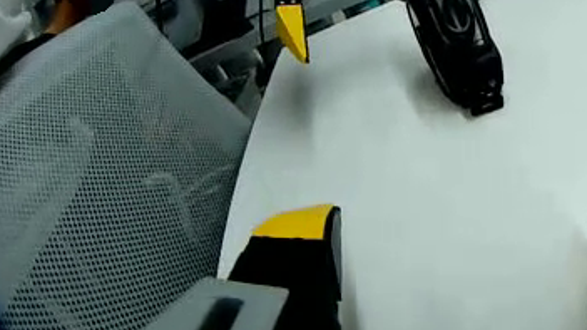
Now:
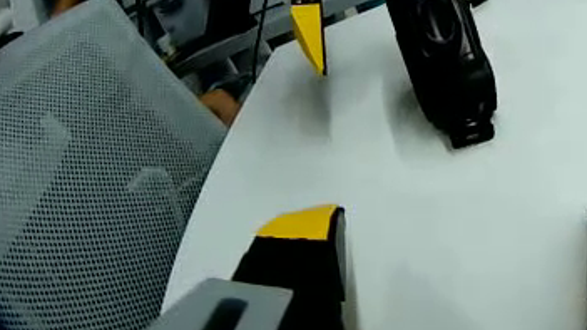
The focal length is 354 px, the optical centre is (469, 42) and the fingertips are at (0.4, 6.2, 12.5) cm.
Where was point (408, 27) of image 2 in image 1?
[430, 20]
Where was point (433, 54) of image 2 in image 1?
[453, 41]
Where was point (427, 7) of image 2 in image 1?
[447, 3]
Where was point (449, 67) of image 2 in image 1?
[463, 52]
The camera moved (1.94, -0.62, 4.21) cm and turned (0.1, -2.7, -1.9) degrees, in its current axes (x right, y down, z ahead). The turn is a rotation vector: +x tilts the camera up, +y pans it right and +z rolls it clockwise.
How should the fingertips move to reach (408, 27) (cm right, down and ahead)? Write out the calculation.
In image 1: (430, 20)
Lens distortion: small
With the camera's turn undone = (430, 20) rotated by (-0.1, 2.7, 1.9) degrees = (448, 20)
Parallax in x = 448 - 408 = 40 px
Pixels from centre = 448 - 469 = -21 px
Depth = (focal length * move right - pixels from centre * move ahead) / parallax = (354 * 1.94 - (-21) * 4.21) / 40 = (686.76 - (-88.41)) / 40 = 775.17 / 40 = 19.4 cm
Right of the camera = (x - centre x) * depth / focal length = (408 - 469) * 19.4 / 354 = -3.3 cm
Down from the camera = (y - centre y) * depth / focal length = (27 - 42) * 19.4 / 354 = -0.8 cm
Offset = (right, down, depth) - fingertips = (-3.3, -0.8, 19.4) - (0.4, 6.2, 12.5) = (-3.7, -7.0, 6.9) cm
Between the fingers? no
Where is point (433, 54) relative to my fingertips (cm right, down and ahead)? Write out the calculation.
In image 1: (453, 41)
Lens distortion: small
With the camera's turn undone = (453, 41) rotated by (-0.1, 2.7, 1.9) degrees = (470, 41)
Parallax in x = 470 - 433 = 37 px
Pixels from centre = 470 - 469 = 1 px
Depth = (focal length * move right - pixels from centre * move ahead) / parallax = (354 * 1.94 - 1 * 4.21) / 37 = (686.76 - 4.21) / 37 = 682.55 / 37 = 18.4 cm
Right of the camera = (x - centre x) * depth / focal length = (433 - 469) * 18.4 / 354 = -1.9 cm
Down from the camera = (y - centre y) * depth / focal length = (54 - 42) * 18.4 / 354 = 0.6 cm
Offset = (right, down, depth) - fingertips = (-1.9, 0.6, 18.4) - (0.4, 6.2, 12.5) = (-2.3, -5.6, 5.9) cm
Between the fingers? no
